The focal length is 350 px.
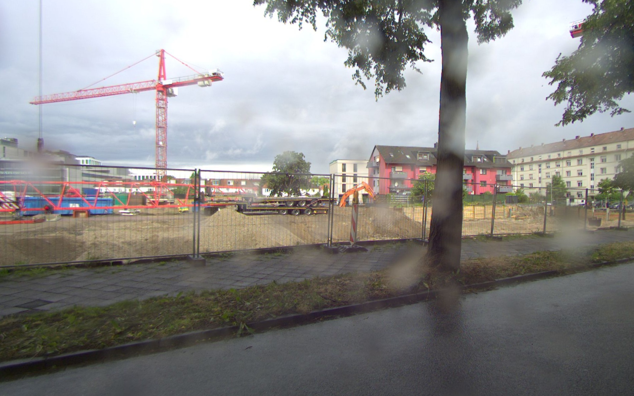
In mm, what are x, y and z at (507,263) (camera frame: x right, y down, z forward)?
(4174, 1388, 7579)

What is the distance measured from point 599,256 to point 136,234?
2093cm

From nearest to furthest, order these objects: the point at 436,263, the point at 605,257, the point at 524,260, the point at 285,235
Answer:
the point at 436,263 < the point at 524,260 < the point at 605,257 < the point at 285,235

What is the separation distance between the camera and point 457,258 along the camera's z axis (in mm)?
7794

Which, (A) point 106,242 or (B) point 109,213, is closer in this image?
(A) point 106,242

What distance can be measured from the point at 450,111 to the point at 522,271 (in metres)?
3.55

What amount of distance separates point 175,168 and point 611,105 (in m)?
18.5

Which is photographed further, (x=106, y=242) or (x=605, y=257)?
(x=106, y=242)

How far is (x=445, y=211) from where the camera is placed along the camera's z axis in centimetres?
669

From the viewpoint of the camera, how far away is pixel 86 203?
32863 mm

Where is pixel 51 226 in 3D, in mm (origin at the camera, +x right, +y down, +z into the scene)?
(-14170, 1482, 19385)

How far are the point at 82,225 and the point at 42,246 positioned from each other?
6116mm

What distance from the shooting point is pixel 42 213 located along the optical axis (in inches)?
1061

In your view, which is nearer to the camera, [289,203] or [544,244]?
[544,244]

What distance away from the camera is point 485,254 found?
8.71 m

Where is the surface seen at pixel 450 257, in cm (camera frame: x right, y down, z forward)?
(258, 111, 670)

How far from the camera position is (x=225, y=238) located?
1942 centimetres

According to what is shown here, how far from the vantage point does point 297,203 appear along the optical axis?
121 ft

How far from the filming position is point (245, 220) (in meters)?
20.6

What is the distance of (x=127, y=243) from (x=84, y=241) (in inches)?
75.9

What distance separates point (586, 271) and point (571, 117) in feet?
33.2

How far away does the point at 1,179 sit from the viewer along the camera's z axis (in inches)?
1140

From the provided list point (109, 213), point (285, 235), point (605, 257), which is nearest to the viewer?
point (605, 257)
